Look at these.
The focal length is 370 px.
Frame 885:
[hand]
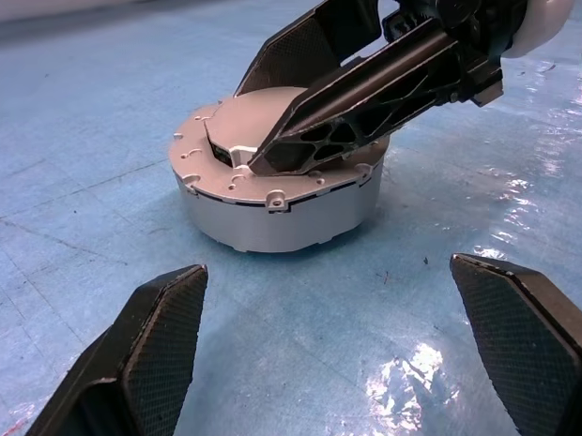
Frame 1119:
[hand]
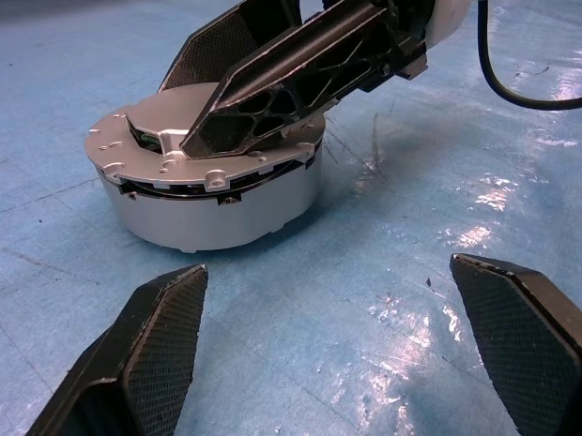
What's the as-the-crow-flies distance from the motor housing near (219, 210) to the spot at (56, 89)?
Straight line: 219 mm.
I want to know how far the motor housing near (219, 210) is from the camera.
That's 124 mm.
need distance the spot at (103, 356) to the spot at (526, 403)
That's roughly 80 mm.
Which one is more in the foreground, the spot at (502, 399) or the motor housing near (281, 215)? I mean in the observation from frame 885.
The spot at (502, 399) is in front.
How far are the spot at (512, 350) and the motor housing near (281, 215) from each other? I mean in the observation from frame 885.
Roughly 77 mm.
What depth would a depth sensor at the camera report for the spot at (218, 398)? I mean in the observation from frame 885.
Maybe 107 mm.
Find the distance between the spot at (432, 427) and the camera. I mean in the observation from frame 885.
The depth is 101 mm.
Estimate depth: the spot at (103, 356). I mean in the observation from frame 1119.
It's about 63 mm away.
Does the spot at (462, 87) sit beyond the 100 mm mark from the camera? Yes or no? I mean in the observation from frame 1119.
yes
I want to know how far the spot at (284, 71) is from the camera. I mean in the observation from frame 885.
Roughly 171 mm.
